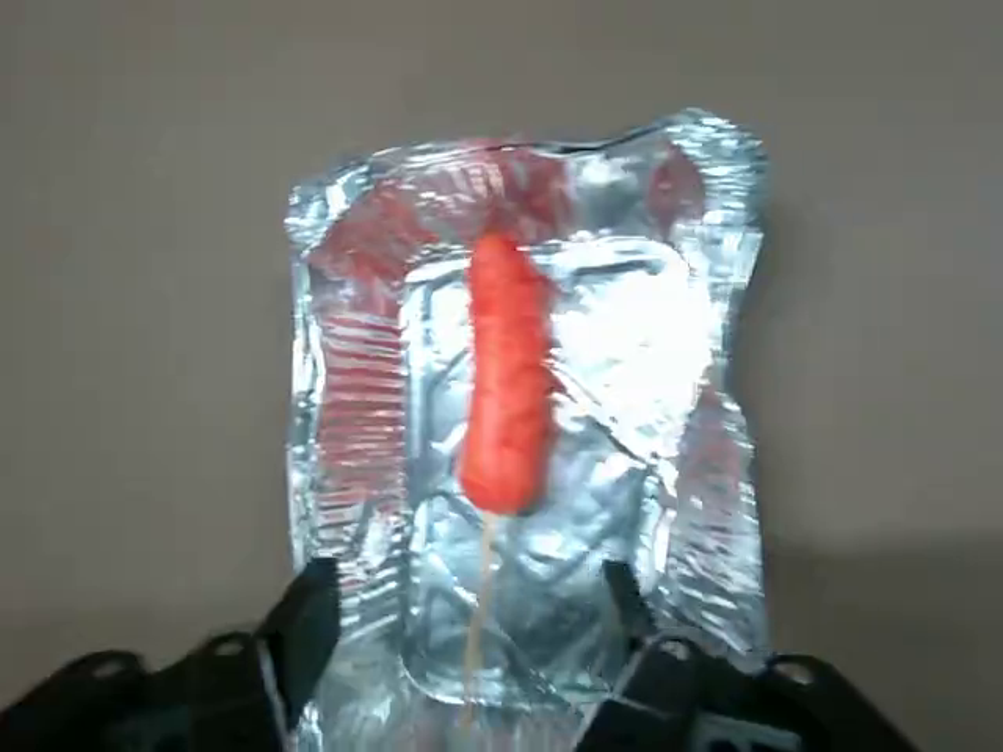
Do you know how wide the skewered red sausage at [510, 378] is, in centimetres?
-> 2.8 centimetres
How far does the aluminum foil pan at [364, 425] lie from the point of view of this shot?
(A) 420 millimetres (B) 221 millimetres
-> B
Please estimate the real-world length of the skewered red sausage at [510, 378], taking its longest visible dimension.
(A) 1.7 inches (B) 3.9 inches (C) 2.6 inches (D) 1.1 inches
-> B
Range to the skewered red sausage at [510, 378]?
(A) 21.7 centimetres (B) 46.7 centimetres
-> A
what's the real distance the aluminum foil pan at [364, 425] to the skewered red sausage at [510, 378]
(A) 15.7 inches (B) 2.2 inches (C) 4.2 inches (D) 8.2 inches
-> B
